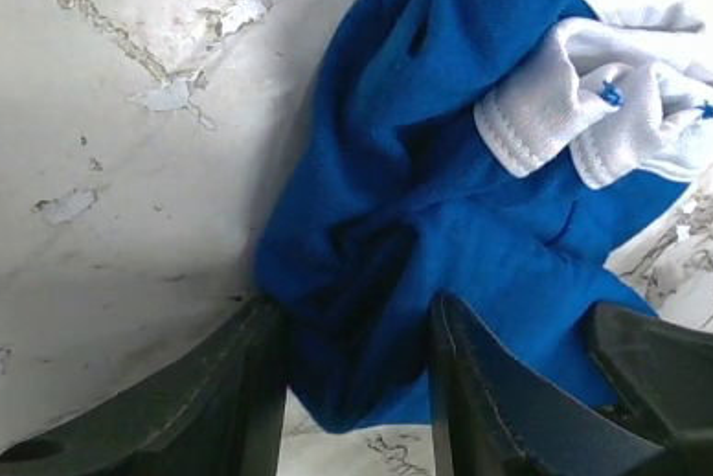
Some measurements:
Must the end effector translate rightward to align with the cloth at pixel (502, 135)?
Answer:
yes
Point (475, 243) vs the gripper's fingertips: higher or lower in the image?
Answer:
higher
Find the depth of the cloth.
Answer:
approx. 12.2 cm
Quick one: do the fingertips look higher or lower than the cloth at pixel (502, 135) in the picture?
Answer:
lower
